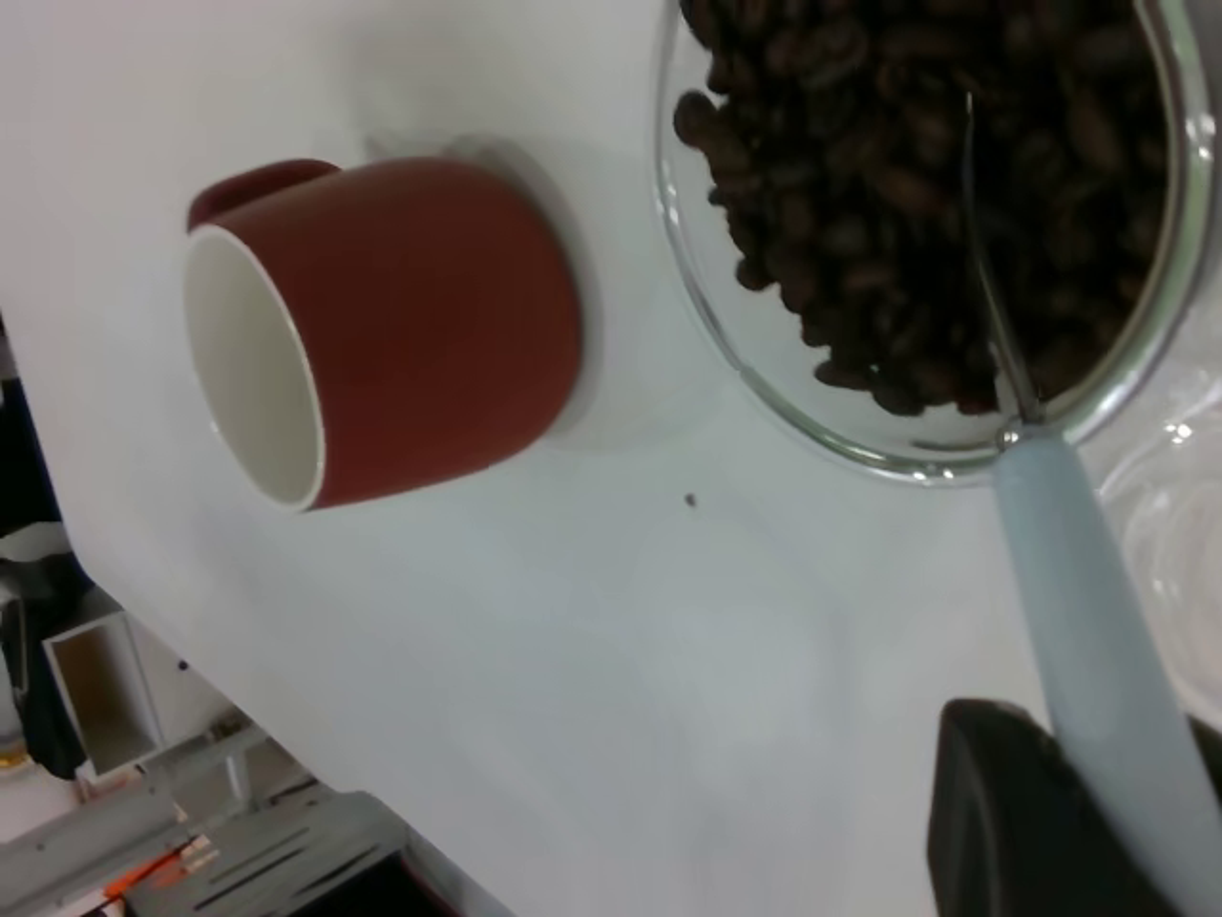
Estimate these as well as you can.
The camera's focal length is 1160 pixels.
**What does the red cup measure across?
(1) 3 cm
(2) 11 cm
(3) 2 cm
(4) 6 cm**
(2) 11 cm

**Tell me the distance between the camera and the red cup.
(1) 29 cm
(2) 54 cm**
(1) 29 cm

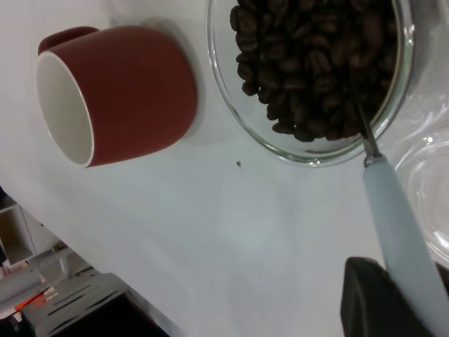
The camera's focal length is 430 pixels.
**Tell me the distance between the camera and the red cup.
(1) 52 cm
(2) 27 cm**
(2) 27 cm

